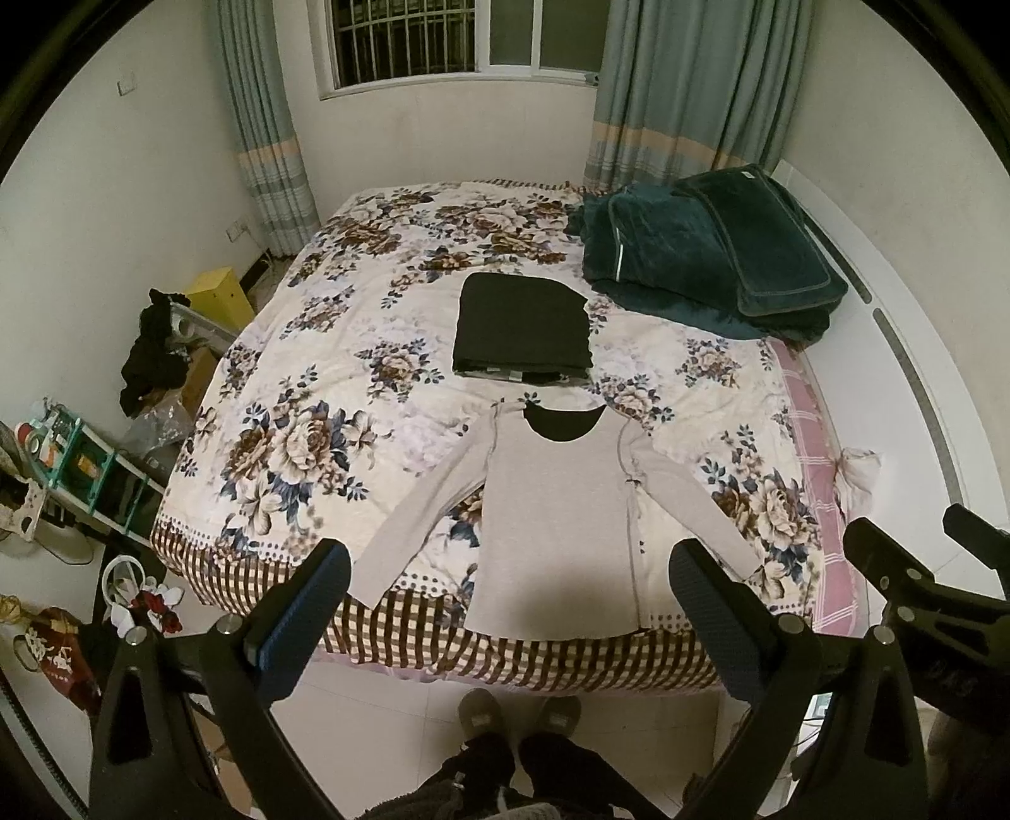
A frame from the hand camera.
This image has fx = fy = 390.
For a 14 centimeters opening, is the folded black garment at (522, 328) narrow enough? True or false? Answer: False
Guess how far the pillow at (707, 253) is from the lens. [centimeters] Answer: 92.8 centimeters
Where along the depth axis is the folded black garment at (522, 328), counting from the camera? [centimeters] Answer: 82.4 centimeters
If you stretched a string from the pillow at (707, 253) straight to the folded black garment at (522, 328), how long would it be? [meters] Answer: 0.629 meters
